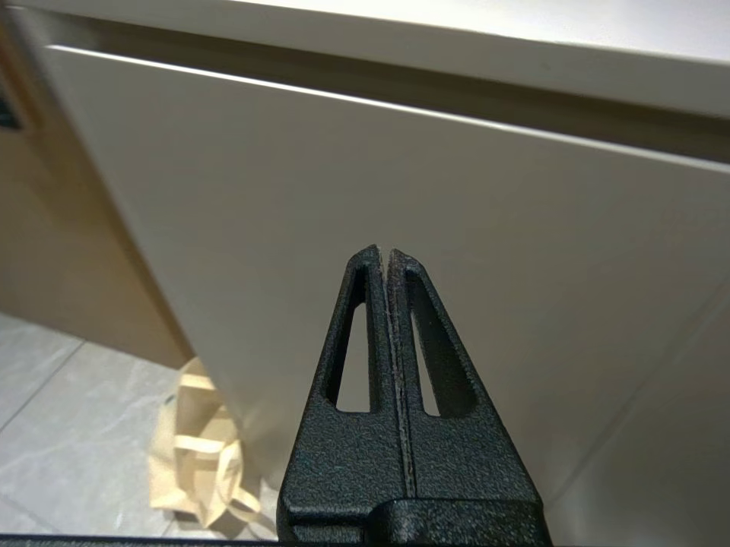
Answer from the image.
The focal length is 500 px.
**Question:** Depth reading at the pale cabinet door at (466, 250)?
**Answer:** 37.3 centimeters

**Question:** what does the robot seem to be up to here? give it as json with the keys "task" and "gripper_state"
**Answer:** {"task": "unclear, maybe approaching the pale panel in front of it", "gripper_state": "closed, not holding anything visible"}

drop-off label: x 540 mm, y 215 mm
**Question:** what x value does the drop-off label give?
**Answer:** the drop-off label gives x as 540 mm.

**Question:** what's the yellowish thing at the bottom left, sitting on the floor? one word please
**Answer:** bag

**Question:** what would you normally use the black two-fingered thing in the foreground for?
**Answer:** it's a gripper, used for grabbing and holding things.

